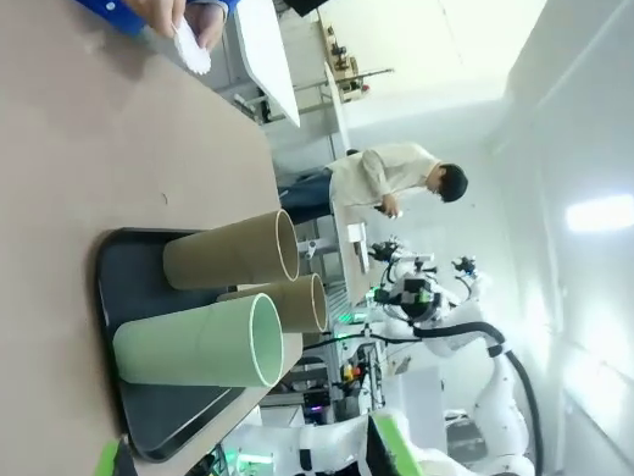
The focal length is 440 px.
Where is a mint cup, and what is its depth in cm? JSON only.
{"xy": [224, 342], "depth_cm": 37.3}
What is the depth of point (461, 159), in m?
4.69
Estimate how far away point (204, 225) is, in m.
0.68
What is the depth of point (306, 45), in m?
4.06
